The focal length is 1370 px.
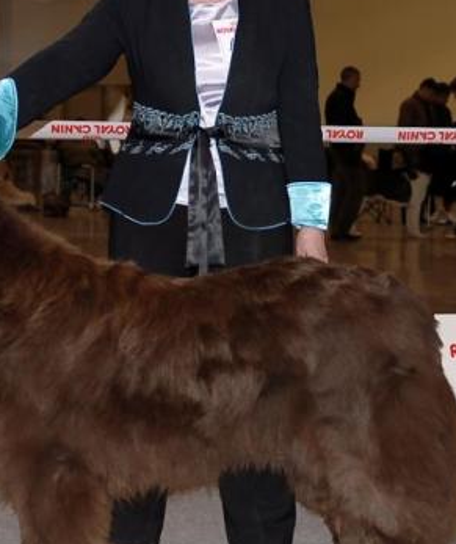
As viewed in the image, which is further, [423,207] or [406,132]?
[423,207]

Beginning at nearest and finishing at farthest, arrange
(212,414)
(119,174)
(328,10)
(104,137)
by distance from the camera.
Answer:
(212,414) < (119,174) < (104,137) < (328,10)

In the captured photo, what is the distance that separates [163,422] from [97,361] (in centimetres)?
20

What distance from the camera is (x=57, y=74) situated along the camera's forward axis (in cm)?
348

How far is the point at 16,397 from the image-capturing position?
3.12m

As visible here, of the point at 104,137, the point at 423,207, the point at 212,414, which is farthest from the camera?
the point at 423,207

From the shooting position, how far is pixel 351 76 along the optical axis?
46.9 ft

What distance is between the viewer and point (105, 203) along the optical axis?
3.66 m

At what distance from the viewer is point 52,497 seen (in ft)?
10.2

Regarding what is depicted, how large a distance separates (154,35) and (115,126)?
11.2ft

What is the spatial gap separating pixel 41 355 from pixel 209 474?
1.55ft

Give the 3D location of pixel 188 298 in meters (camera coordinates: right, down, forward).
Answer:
(-0.09, 0.06, 3.13)

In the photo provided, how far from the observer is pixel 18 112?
3.39 metres

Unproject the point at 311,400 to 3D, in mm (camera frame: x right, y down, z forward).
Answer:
(185, 286, 3094)

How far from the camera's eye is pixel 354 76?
47.0ft

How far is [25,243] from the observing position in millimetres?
3178

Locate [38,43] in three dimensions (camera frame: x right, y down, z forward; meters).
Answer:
(-2.77, -3.34, 19.91)

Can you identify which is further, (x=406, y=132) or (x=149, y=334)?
(x=406, y=132)

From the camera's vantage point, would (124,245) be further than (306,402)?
Yes

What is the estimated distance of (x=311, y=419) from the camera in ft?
10.2

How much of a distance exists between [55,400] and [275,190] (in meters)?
0.87

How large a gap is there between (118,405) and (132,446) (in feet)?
0.33

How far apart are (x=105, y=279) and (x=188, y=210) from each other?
48cm
